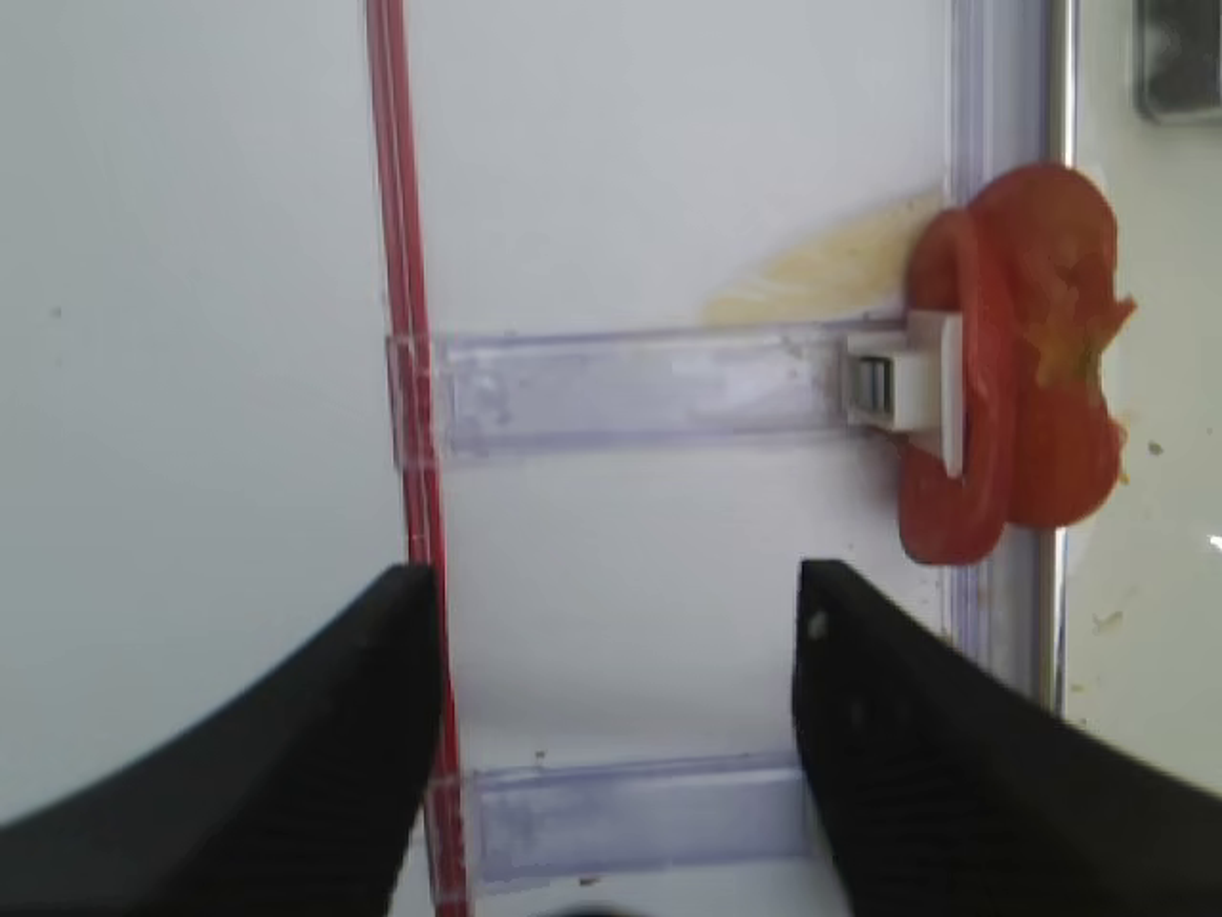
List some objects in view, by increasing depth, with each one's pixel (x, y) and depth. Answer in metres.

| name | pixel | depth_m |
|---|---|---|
| red tomato | [1054, 234] | 0.230 |
| white plastic block | [907, 381] | 0.240 |
| red tomato | [944, 518] | 0.247 |
| clear plastic strip | [997, 109] | 0.272 |
| clear plastic strip | [493, 396] | 0.279 |
| red strip | [421, 516] | 0.284 |
| metal rod | [1047, 660] | 0.291 |
| clear plastic strip | [524, 828] | 0.301 |

